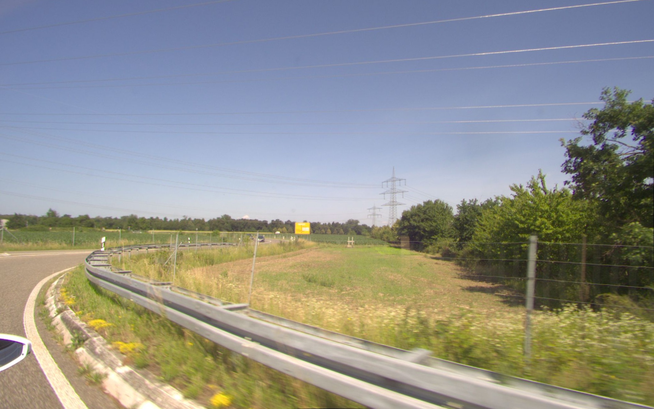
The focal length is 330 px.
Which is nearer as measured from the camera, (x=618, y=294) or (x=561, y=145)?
(x=618, y=294)

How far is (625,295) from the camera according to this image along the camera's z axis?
1057 centimetres

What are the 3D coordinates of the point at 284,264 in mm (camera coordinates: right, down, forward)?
(-3532, 4268, 27534)

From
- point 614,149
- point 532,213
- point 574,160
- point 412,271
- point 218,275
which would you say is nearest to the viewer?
point 614,149

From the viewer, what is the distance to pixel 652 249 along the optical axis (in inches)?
332

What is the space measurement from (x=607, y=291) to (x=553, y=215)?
304 inches

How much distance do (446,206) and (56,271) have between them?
54919mm

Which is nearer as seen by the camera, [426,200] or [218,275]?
[218,275]

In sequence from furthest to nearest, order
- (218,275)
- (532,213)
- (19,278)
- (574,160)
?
1. (218,275)
2. (532,213)
3. (574,160)
4. (19,278)

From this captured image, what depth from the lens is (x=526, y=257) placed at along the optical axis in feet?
58.7

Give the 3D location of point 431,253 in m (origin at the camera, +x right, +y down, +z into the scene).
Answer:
(16.75, 6.57, 54.05)

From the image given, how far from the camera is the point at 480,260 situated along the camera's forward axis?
29.5 meters

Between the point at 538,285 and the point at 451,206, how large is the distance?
42.6m

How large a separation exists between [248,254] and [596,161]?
2901 cm

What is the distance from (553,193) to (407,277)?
9244 mm

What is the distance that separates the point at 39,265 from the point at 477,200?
3876cm

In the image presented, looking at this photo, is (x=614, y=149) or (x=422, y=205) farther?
(x=422, y=205)

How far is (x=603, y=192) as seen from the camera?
10452mm

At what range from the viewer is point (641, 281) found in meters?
11.5

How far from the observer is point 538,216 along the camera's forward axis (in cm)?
1706

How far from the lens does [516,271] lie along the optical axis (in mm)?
21434

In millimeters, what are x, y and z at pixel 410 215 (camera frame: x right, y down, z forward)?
(15741, 784, 63090)

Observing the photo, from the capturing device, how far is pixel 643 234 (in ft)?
28.0
